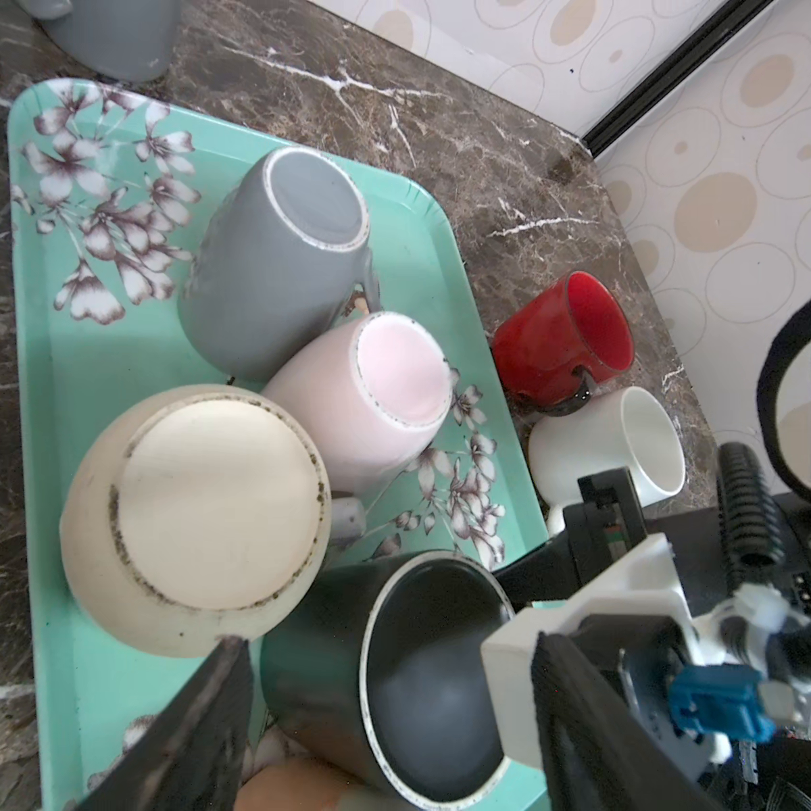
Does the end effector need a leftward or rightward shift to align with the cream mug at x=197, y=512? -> left
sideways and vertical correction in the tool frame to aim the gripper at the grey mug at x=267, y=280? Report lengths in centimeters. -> left: 5.6 centimeters and up: 4.3 centimeters
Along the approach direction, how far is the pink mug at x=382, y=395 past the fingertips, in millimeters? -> roughly 103 millimeters
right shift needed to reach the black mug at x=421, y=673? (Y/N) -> Y
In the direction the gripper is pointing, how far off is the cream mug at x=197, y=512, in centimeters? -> roughly 4.9 centimeters
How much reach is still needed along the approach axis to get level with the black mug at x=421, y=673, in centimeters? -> roughly 4.2 centimeters
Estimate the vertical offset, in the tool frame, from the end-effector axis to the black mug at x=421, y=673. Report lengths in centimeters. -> down: 6.5 centimeters
